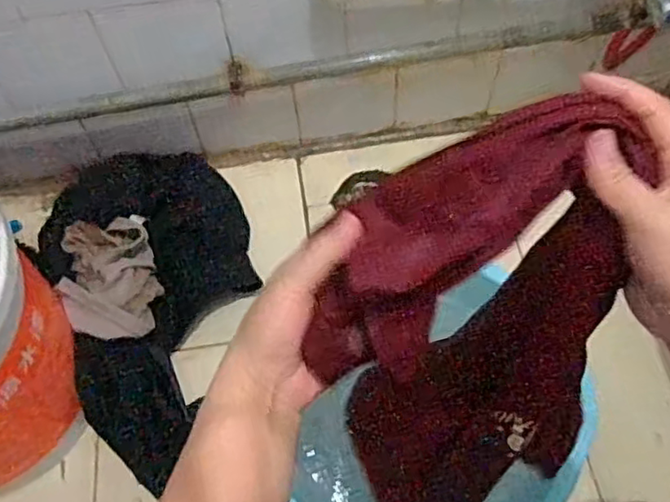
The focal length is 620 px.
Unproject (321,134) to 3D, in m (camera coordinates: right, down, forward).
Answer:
(-0.021, -0.184, 0.977)

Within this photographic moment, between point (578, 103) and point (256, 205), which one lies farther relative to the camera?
point (256, 205)

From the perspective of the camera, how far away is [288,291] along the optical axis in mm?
353

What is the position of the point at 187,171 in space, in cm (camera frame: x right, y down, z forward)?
(-21.5, -11.6, 90.5)

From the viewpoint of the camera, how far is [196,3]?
0.727 metres

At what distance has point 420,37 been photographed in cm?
82.4

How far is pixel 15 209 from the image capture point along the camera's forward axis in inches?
36.71

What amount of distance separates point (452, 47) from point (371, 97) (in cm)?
14.2

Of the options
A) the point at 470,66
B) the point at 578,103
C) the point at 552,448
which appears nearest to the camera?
the point at 578,103

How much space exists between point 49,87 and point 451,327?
64.1 centimetres

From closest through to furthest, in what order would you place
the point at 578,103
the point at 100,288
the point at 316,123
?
the point at 578,103
the point at 100,288
the point at 316,123

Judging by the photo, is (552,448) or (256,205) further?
(256,205)

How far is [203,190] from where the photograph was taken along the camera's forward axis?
2.946ft

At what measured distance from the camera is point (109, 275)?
749mm

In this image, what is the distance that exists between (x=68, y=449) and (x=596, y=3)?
0.849m

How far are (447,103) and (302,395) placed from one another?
67.8cm

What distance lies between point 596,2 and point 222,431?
0.689m

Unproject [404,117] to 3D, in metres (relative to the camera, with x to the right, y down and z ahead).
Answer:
(0.108, -0.206, 0.953)

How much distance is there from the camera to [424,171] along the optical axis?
34.2cm

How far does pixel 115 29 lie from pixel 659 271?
67.7cm

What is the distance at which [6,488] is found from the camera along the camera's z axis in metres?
0.756

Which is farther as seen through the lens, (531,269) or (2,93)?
(2,93)

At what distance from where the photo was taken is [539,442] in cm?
50.3
